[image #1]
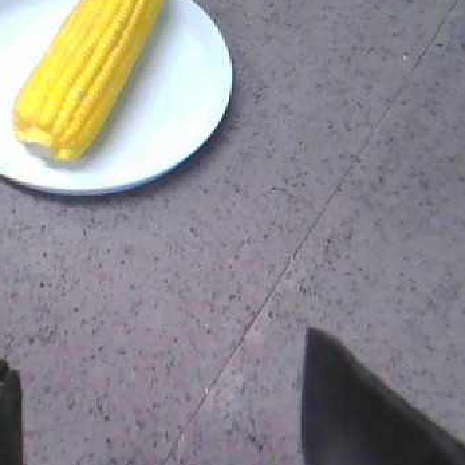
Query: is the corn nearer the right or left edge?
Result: left
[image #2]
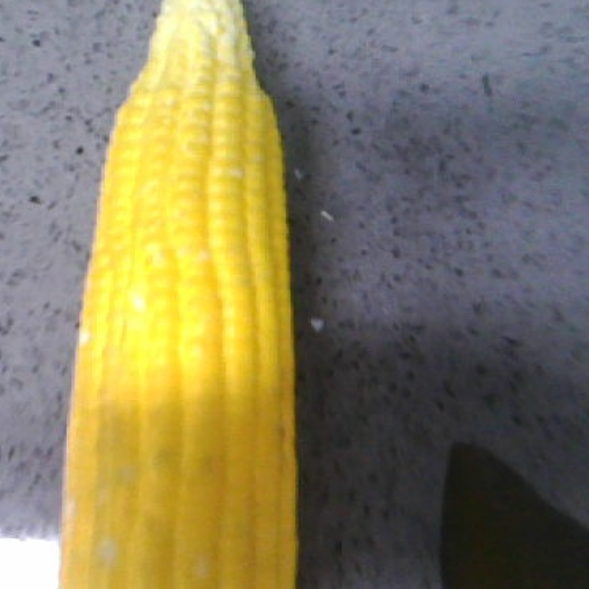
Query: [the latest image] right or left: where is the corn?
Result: left
